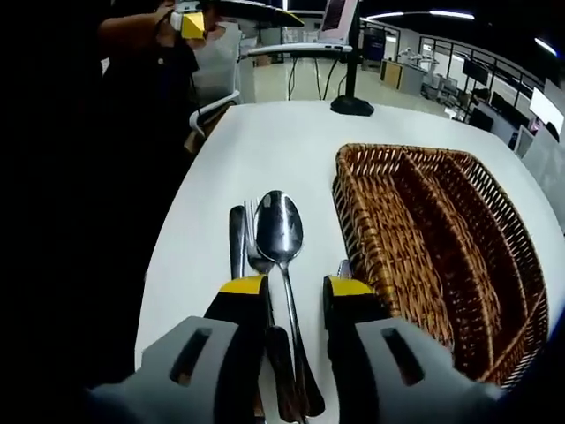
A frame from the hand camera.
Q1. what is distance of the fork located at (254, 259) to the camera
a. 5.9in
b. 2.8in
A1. a.

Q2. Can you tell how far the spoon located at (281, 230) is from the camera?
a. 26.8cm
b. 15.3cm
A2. b.

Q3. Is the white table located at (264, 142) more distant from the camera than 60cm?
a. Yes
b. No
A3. b.

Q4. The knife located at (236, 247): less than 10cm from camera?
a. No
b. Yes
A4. a.

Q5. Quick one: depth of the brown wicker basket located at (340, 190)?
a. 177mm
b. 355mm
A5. a.

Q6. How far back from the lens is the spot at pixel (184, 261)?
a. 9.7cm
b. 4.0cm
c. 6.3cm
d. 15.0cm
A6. d.

